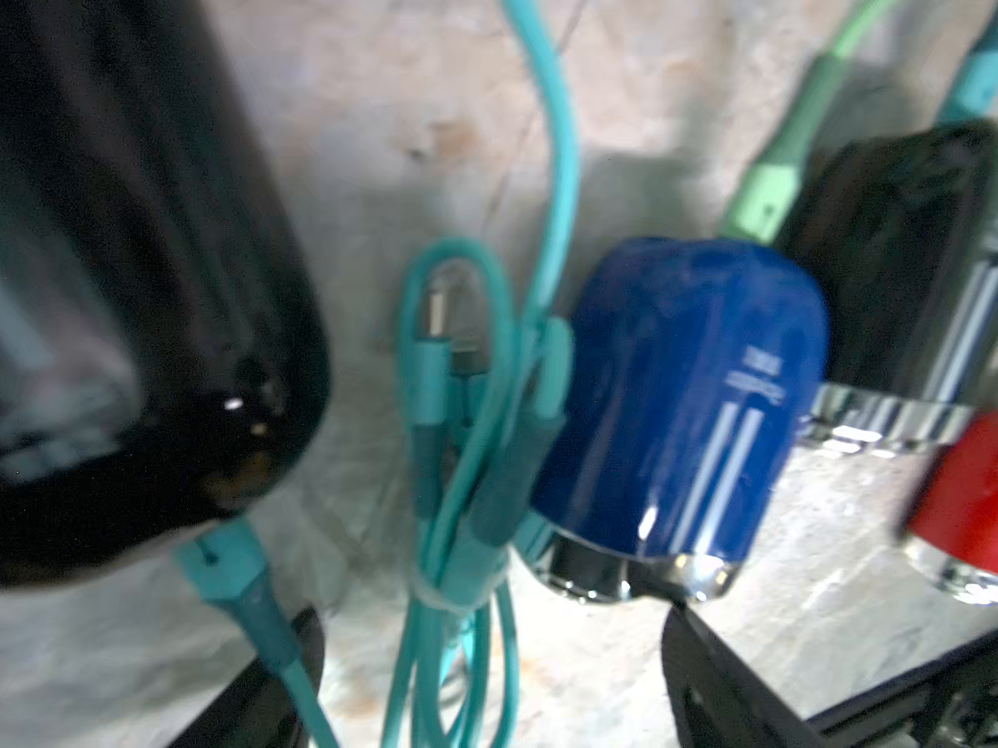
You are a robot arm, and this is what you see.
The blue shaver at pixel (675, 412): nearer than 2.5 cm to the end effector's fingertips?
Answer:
No.
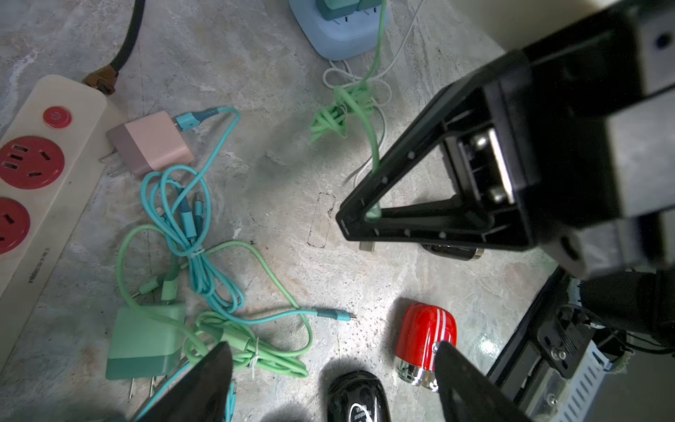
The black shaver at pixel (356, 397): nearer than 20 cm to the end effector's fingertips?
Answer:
Yes.
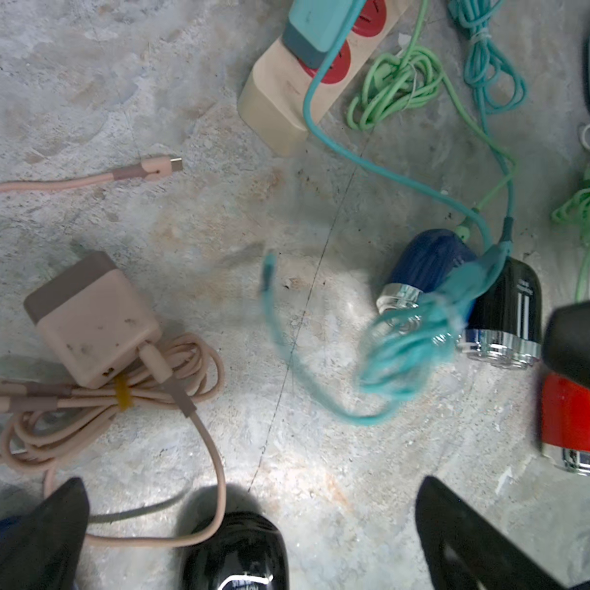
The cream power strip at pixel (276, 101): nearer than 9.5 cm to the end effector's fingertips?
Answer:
No.
